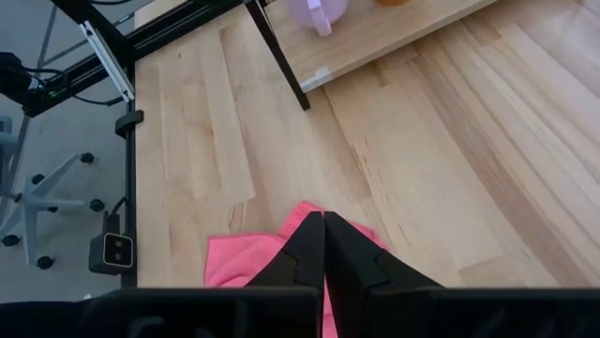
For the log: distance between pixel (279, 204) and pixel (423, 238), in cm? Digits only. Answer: 17.3
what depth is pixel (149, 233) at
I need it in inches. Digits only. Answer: 17.3
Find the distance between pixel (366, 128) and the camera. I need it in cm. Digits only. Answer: 39.8
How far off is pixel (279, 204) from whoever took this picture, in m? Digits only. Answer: 0.392
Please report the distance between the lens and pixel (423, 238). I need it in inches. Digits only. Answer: 12.6
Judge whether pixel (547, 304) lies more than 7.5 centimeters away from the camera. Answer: No.
